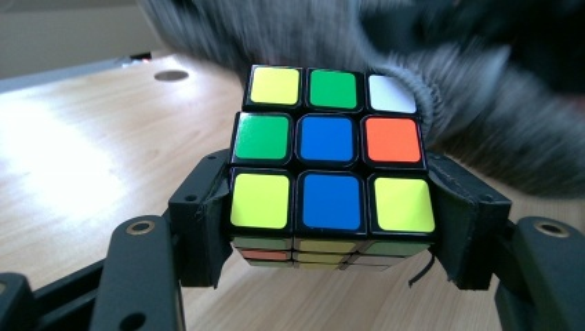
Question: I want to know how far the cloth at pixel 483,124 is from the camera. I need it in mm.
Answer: Around 121 mm.

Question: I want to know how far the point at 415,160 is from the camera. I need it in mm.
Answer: Around 86 mm.

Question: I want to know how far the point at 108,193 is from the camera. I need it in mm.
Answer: Around 233 mm.

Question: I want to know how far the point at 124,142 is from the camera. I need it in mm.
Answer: Around 293 mm.

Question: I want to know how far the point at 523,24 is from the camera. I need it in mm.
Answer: Around 111 mm.

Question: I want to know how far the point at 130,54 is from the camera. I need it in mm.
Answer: Around 1545 mm.

